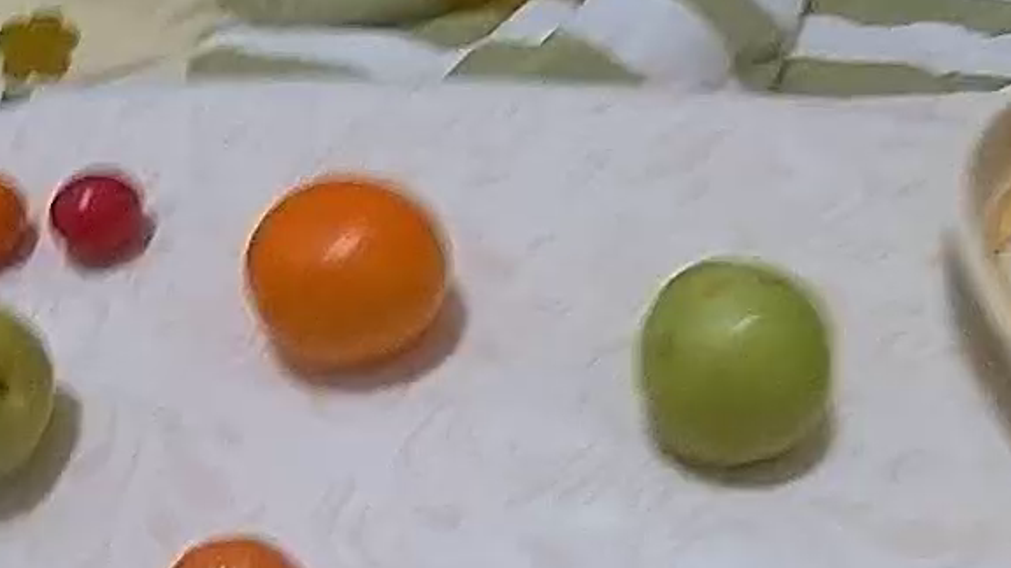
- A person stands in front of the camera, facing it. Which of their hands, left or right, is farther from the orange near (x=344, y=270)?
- Left.
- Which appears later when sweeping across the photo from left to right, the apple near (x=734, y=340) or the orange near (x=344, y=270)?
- The apple.
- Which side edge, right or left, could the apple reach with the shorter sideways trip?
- Right.
